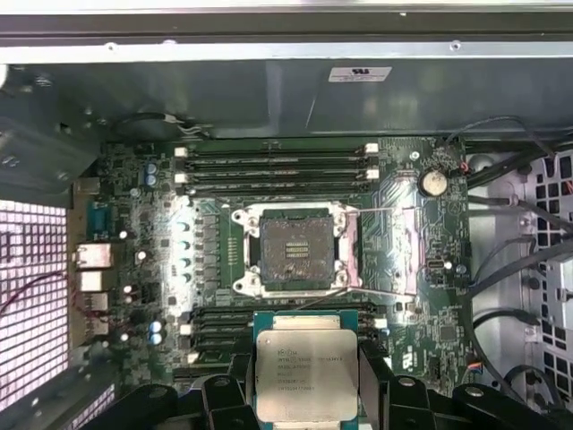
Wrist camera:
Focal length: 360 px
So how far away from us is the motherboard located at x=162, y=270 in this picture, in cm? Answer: Looks like 28.6 cm.
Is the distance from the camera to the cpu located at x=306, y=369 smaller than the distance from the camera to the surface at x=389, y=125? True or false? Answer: true
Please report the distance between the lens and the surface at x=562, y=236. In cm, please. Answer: Its depth is about 27.5 cm.
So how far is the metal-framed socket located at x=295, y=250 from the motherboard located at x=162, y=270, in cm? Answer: Roughly 10.8 cm in a straight line.
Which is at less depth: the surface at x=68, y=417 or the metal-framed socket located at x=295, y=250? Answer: The surface at x=68, y=417 is nearer the lens.
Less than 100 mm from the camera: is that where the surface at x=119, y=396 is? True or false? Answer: false
